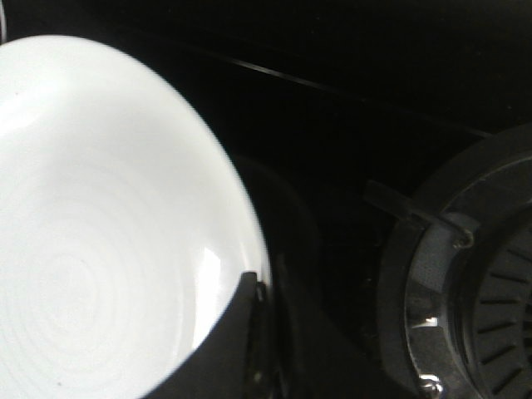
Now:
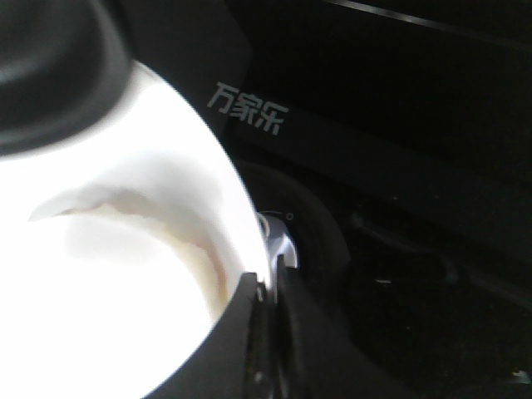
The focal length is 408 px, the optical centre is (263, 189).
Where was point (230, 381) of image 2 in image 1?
on the gripper
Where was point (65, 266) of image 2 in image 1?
out of view
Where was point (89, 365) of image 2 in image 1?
out of view
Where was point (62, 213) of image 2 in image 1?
out of view
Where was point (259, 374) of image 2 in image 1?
on the gripper
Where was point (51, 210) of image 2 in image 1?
out of view
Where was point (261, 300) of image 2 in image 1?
on the gripper
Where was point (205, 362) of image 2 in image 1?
on the gripper
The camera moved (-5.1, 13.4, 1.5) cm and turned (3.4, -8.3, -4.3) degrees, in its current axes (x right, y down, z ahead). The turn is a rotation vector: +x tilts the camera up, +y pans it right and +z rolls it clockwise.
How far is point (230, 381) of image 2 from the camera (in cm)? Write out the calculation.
In image 1: it moves with the camera, so can't triangulate
Estimated depth: about 6.5 cm
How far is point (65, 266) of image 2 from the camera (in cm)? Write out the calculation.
In image 1: out of view, so can't triangulate
Estimated depth: about 13.3 cm
